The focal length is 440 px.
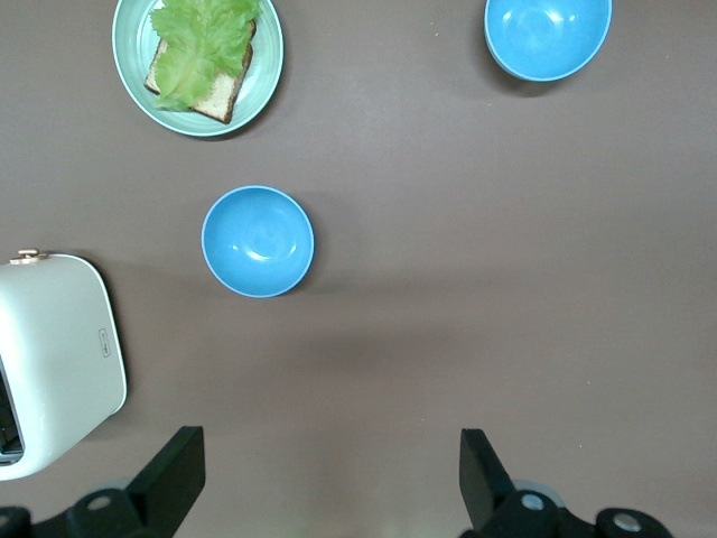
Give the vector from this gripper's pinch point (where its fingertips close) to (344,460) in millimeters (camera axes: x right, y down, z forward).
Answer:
(-15, 210, 468)

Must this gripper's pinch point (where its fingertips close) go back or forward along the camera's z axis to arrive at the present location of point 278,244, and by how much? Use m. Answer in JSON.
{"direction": "forward", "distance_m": 0.396}

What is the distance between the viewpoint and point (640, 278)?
22.42 inches

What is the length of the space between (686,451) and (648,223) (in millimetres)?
339

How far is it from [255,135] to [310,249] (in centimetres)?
16.2

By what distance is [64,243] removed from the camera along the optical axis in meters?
0.576

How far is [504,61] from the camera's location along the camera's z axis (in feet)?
1.642

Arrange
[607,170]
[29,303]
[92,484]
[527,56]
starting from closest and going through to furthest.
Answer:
[29,303], [527,56], [607,170], [92,484]

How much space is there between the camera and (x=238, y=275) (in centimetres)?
55.0

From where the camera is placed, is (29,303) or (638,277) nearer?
(29,303)

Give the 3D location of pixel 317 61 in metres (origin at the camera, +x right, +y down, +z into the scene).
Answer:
(-0.054, -0.258, 0.525)

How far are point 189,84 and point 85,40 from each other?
0.494 ft

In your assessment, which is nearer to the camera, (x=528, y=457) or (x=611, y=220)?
(x=611, y=220)

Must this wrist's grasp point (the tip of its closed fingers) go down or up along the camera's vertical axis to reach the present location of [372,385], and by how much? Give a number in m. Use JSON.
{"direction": "down", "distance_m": 0.093}

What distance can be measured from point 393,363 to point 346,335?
0.076m

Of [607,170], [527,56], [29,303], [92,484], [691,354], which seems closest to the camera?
[29,303]

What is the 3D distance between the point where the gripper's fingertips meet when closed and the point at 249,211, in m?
0.424

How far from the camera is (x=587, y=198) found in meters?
0.551

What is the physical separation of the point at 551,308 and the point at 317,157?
0.367 meters

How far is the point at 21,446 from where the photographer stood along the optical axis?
0.480m

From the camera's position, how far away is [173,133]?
0.545 metres

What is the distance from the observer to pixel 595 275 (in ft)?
1.869

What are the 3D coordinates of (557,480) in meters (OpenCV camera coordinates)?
(0.286, 0.303, 0.632)

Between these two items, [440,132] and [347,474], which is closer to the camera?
[440,132]

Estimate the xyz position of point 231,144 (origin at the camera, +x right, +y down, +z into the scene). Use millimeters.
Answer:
(-165, -164, 547)

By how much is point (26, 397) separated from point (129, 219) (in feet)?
0.781

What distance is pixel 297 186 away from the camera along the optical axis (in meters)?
0.556
